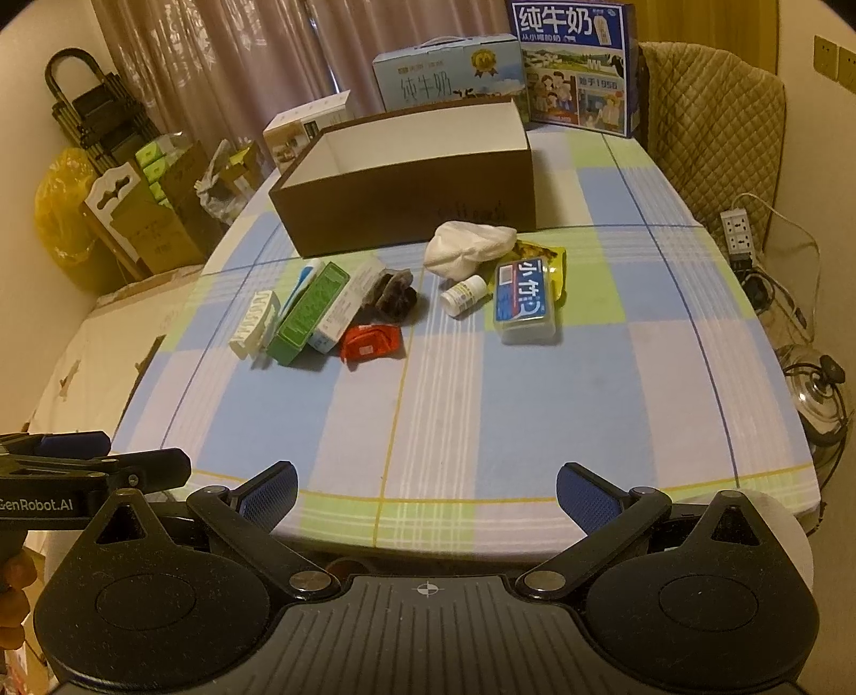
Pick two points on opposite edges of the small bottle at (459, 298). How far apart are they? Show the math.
Physical size ≈ 5.3 cm
Edges: (443, 308), (486, 283)
Size in the image = √((486 - 443)² + (308 - 283)²) = 50 px
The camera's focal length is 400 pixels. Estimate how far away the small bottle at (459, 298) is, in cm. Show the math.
Depth = focal length · physical size / size in the image = 400 · 5.3 / 50 = 42.4 cm
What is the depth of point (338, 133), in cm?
61.7
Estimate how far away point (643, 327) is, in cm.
36.2
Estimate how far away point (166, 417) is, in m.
0.427
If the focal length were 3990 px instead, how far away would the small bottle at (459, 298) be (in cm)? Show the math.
Depth = focal length · physical size / size in the image = 3990 · 5.3 / 50 = 422.9 cm
